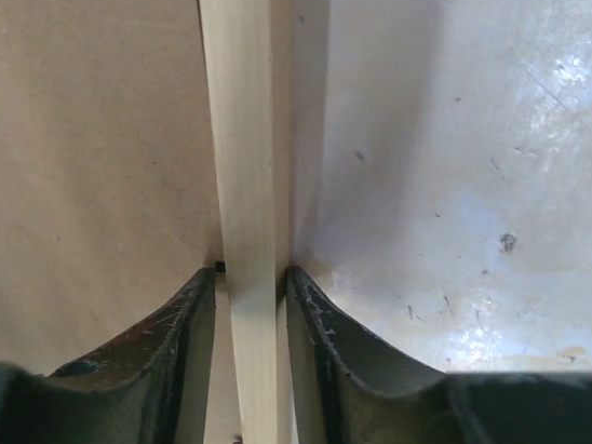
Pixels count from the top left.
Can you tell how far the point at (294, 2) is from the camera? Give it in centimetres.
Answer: The point at (294, 2) sits about 10.2 centimetres away.
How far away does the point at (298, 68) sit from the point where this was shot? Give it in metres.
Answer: Looks like 0.111 metres.
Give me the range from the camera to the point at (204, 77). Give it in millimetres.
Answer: The point at (204, 77) sits about 117 millimetres away.
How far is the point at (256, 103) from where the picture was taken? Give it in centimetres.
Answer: Close to 10.9 centimetres.
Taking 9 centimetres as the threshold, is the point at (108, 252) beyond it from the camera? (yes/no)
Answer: Yes.
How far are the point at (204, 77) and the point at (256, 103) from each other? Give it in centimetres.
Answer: Just about 1.8 centimetres.
